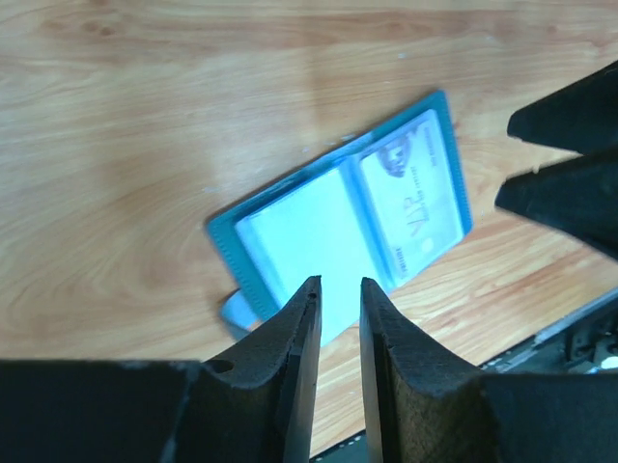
Should the end effector go left or right so it's aligned with the pale credit card seen at column 414, row 198? Use a full sentence.
For alignment with the pale credit card seen at column 414, row 198, the direction of travel is right.
Tell me how much farther the gripper must advance to line up with the pale credit card seen at column 414, row 198. Use millimetres. Use a full sentence.
The approach-axis offset between the TCP and the pale credit card seen at column 414, row 198 is 95 millimeters.
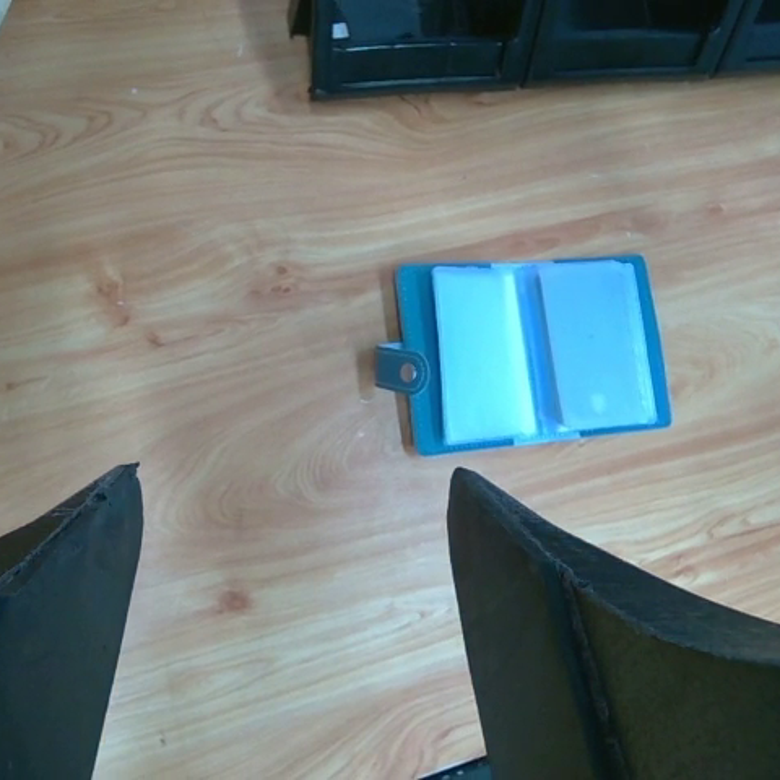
Should the end effector go left or right so it's aligned with the holder seen at column 489, row 361? Use a full sentence.
For alignment with the holder seen at column 489, row 361, the direction of travel is right.
Tell me how much farther the gripper must advance to line up with the holder seen at column 489, row 361. Use millimetres. Use a full sentence.
The approach-axis offset between the TCP and the holder seen at column 489, row 361 is 174 millimeters.
